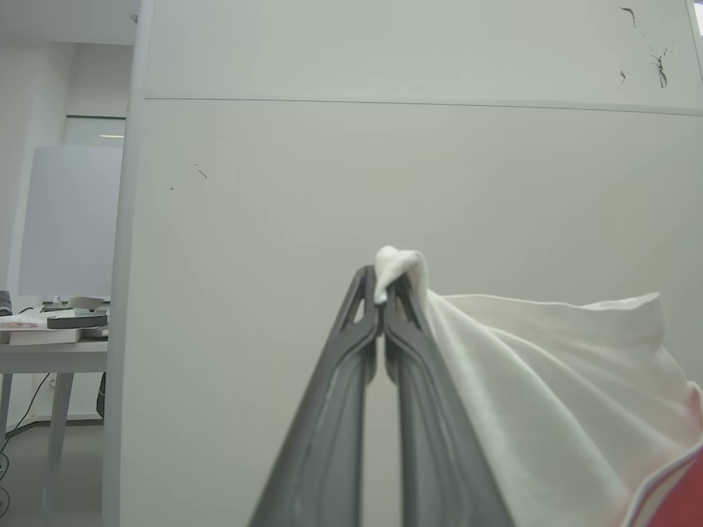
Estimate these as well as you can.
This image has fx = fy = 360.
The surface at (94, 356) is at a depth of 65.1 centimetres.
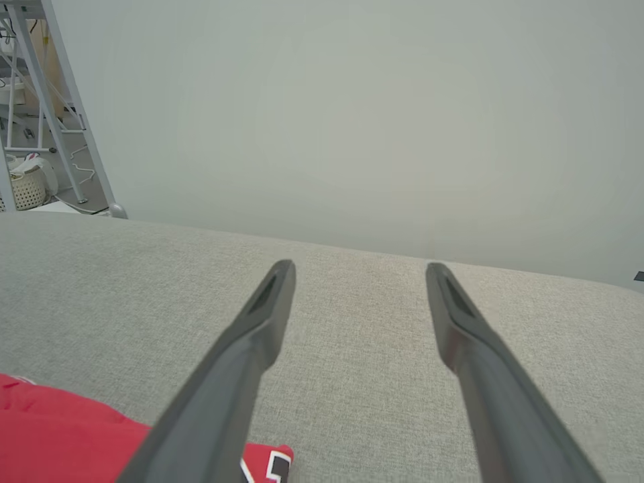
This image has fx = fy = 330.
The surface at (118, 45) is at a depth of 58.4 centimetres.
